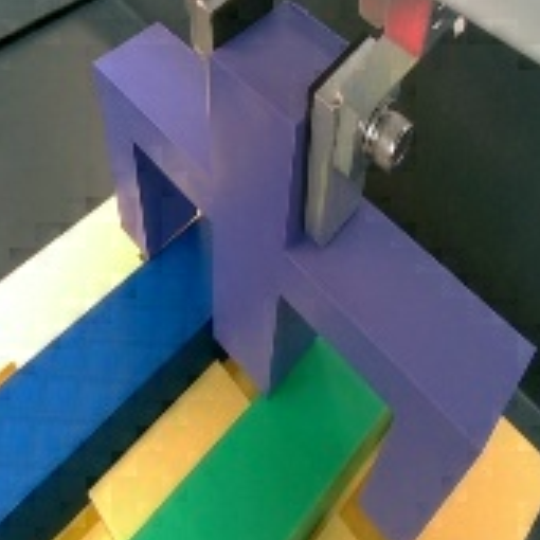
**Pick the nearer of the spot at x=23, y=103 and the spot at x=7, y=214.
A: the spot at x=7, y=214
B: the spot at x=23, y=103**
A: the spot at x=7, y=214

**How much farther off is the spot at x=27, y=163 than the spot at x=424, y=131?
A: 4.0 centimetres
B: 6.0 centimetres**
B: 6.0 centimetres

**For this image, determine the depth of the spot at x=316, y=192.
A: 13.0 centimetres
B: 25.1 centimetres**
A: 13.0 centimetres

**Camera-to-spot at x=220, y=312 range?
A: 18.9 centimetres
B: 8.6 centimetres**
A: 18.9 centimetres

